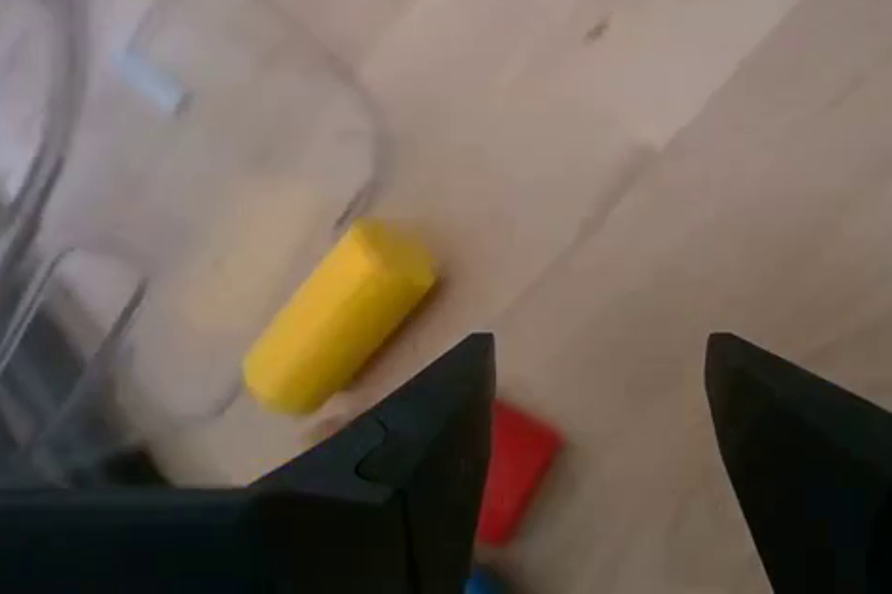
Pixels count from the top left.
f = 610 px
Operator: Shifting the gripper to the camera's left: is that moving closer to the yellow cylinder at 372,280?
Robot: yes
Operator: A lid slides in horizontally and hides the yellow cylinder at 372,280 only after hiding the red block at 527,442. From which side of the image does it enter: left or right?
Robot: right
